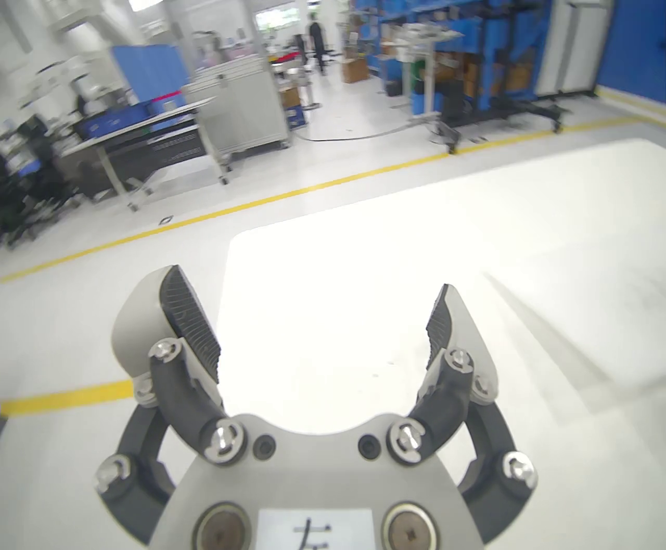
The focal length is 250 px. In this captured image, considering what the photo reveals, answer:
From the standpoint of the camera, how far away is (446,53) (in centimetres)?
252.6

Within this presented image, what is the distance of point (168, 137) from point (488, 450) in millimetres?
3139

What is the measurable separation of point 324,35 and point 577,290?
24.673ft

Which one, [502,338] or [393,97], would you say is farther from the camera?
[393,97]

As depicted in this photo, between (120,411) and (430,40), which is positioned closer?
(120,411)

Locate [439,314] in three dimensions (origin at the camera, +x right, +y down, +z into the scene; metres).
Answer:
(0.051, 0.017, 0.109)

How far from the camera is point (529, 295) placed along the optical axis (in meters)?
0.304

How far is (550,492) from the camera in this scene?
7.26 inches

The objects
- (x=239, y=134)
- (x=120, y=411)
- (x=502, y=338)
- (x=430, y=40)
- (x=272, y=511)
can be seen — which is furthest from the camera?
(x=239, y=134)

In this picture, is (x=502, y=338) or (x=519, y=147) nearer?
(x=502, y=338)

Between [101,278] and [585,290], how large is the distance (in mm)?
2528

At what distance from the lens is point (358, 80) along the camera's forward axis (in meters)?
5.043

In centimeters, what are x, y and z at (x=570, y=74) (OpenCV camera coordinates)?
(256.1, -208.5, 225.5)

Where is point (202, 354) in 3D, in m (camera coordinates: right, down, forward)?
(-0.047, 0.031, 0.095)

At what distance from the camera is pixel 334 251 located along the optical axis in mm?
431

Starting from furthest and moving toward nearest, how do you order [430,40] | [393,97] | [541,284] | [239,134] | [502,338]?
[393,97], [239,134], [430,40], [541,284], [502,338]

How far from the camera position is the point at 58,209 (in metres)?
3.268

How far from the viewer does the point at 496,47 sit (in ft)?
6.658

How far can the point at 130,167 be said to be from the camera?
2511 mm

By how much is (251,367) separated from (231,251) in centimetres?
25.1

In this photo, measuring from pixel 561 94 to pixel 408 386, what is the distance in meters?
3.814

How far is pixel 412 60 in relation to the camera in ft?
9.441

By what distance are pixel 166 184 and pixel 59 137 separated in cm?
125.0
